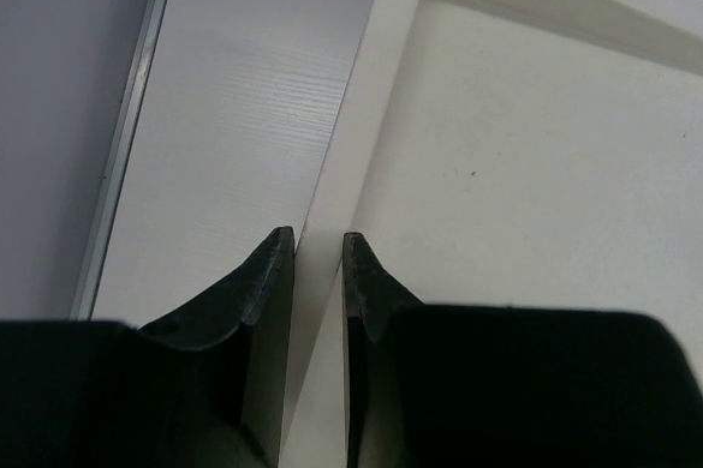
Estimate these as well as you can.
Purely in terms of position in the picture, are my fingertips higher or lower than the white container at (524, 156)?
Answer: The fingertips are lower in the picture.
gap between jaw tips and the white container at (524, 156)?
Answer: The white container is 8.8 cm away.
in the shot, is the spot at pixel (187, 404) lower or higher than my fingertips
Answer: In the shot, the spot at pixel (187, 404) appears lower than the fingertips.
